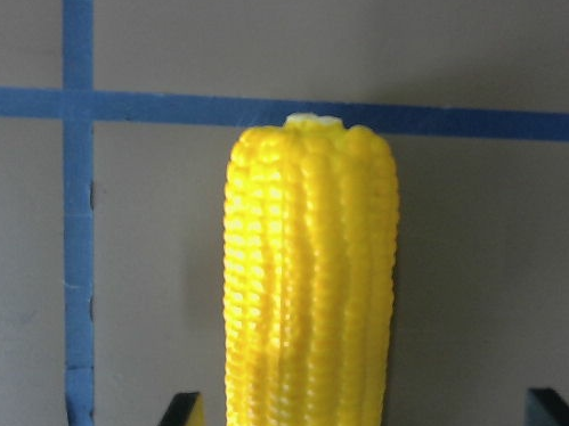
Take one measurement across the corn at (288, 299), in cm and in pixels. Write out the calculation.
Physical span ~ 4.8 cm
Edge pixels: (224, 299), (392, 299)
Span in the image = 392 - 224 = 168 px
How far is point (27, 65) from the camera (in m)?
0.173
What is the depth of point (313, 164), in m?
0.135
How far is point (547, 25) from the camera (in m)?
0.177
